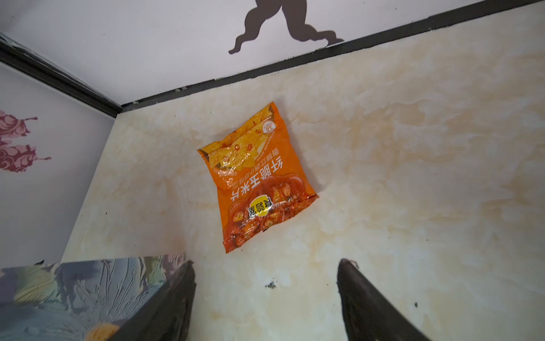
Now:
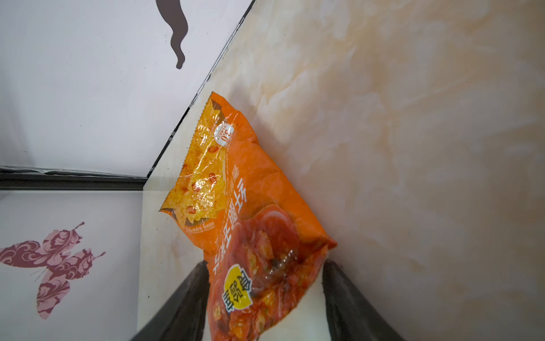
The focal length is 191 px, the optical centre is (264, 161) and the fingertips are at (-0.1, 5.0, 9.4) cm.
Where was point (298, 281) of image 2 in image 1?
[295, 208]
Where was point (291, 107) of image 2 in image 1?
[312, 134]
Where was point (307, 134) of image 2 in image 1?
[317, 151]
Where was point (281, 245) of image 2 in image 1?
[295, 191]
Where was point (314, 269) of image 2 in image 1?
[307, 204]
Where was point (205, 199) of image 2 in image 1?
[239, 156]
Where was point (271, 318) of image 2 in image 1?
[276, 221]
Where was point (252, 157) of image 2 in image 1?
[288, 148]
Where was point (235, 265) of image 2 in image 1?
[264, 195]
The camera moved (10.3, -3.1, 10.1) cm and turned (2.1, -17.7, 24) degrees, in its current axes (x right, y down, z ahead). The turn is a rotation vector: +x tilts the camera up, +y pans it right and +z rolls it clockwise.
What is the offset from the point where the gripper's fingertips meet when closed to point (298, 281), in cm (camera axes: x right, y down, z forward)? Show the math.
Match in image 1: (295, 208)
Lens distortion: small
Without the rotation = (295, 208) rotated by (-2.1, 17.7, -24) degrees = (381, 189)
Shift in y = 189 - 281 = -92 px
Pixels from centre = 189 - 161 = 28 px
Depth = (focal length × move down - pixels from centre × move ahead) / shift = (191 × (-3.1) - 28 × 10.1) / (-92) = (-592.1 - 282.8) / (-92) = -874.9 / (-92) = 9.5 cm
Right of the camera ≈ 1.7 cm
Down from the camera ≈ 5.6 cm
From the fingertips = (right, down, depth) - fingertips = (1.7, 5.6, 9.5) - (-0.1, 5.0, 9.4) = (1.8, 0.6, 0.1) cm
Would the fingertips close on that exact spot? yes
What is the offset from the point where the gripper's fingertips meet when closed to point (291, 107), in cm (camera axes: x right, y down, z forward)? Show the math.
Match in image 1: (312, 134)
Lens distortion: small
Without the rotation = (312, 134) rotated by (-2.1, 17.7, -24) degrees = (363, 106)
Shift in x = 363 - 291 = 72 px
Pixels from centre = 363 - 264 = 99 px
Depth = (focal length × move right - pixels from centre × move ahead) / shift = (191 × 10.3 - 99 × 10.1) / 72 = (1967.3 - 999.9) / 72 = 967.4 / 72 = 13.4 cm
Right of the camera ≈ 1.9 cm
Down from the camera ≈ -3.6 cm
From the fingertips = (right, down, depth) - fingertips = (1.9, -3.6, 13.4) - (-0.1, 5.0, 9.4) = (2.0, -8.6, 4.0) cm
Would the fingertips close on that exact spot? no
